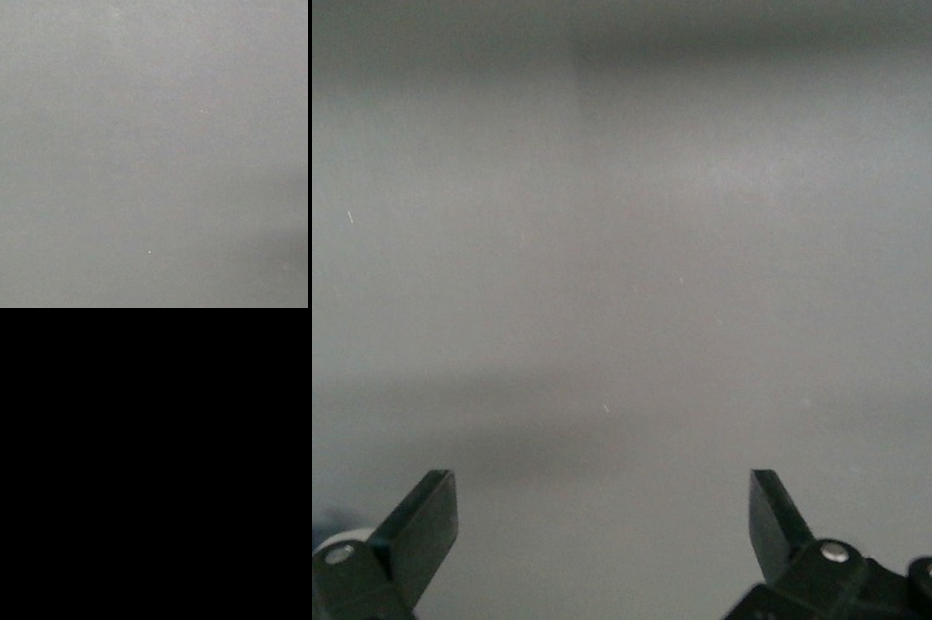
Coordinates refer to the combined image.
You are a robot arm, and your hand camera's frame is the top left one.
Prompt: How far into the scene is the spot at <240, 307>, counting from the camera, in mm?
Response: 581 millimeters

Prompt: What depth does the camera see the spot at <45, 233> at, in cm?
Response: 61.2 centimeters

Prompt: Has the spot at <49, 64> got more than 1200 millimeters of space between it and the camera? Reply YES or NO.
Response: NO

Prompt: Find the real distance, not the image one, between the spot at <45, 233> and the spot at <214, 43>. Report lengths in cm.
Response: 29.4 centimeters

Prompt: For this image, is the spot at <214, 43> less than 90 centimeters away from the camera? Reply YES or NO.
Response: YES

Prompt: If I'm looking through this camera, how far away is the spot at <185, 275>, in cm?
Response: 58.8 centimeters

